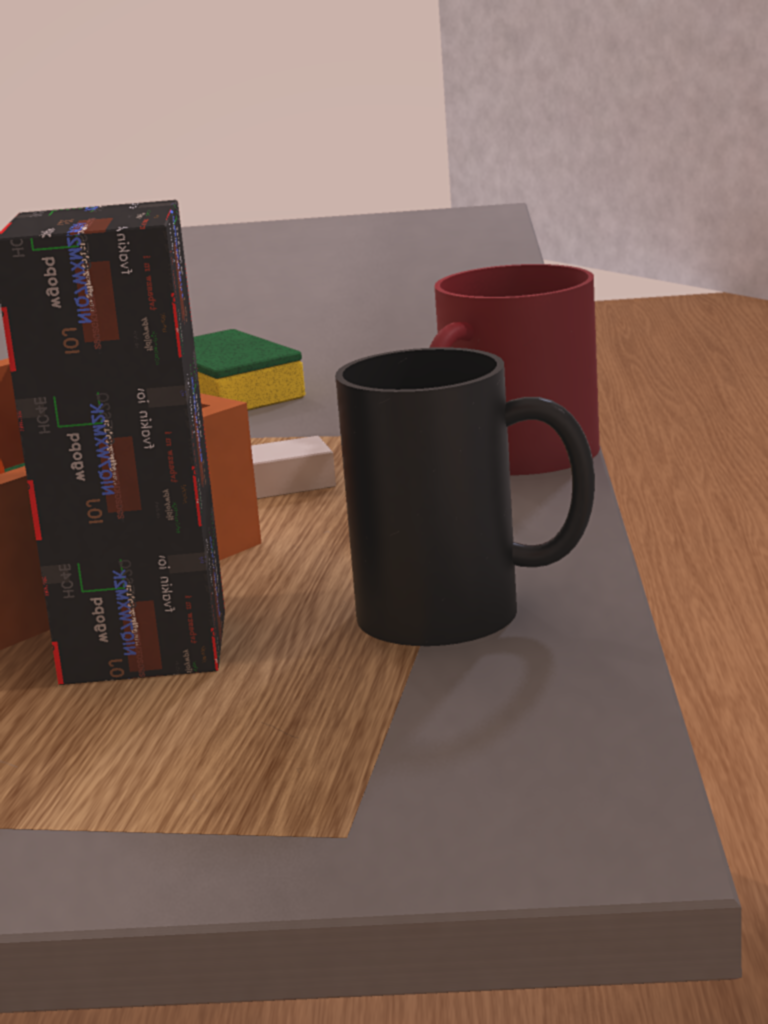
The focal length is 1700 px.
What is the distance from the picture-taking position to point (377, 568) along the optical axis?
729 millimetres

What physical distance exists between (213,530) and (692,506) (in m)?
2.823

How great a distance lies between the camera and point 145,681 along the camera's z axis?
719 millimetres

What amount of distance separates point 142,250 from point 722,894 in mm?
326

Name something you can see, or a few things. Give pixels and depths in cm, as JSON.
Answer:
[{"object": "box", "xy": [113, 439], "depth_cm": 68.6}, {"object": "mug", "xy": [442, 493], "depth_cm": 70.8}]

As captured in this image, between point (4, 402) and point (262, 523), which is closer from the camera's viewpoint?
point (262, 523)

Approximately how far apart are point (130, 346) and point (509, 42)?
547.9 cm

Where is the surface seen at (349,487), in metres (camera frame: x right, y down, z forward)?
(-0.015, -0.011, 0.731)

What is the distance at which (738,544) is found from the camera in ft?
10.721

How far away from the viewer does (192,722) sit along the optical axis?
678 mm

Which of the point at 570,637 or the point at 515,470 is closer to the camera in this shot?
the point at 570,637

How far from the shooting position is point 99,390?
68.0cm

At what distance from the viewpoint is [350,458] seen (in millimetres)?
723

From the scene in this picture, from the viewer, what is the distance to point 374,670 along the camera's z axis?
712mm

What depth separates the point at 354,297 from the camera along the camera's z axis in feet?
4.656

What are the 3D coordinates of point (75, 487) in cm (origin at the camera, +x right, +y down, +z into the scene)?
(-12.6, -1.0, 69.2)

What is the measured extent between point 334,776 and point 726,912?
0.160 metres

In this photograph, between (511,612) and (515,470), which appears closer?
(511,612)
